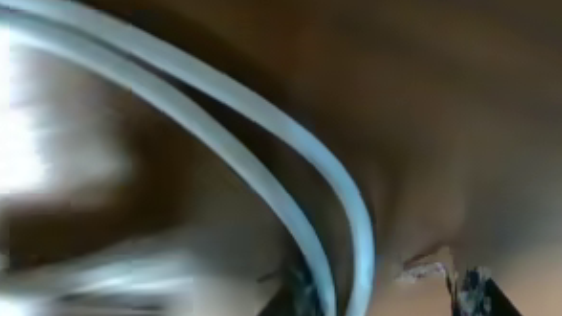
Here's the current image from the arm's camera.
Looking at this photo, what's the depth of the spot at pixel (52, 152) in millimetres? Number only.
79
The spot at pixel (377, 288) is how far from the camera in millimetres? Number only.
97
Estimate depth: the spot at pixel (429, 295). Measure in millimetres. Number only.
99
What's the z-distance of the spot at pixel (385, 129) from the camera in millimetres? Number only.
81
Give me the range from the camera to the spot at pixel (186, 203). Measure in millimetres. Number only.
85
Tell me the distance between the spot at pixel (536, 121) and the spot at pixel (385, 129). Measure in millimetres. Number only.
22
What's the range from the camera to the spot at pixel (304, 180) in millimetres? Number only.
85
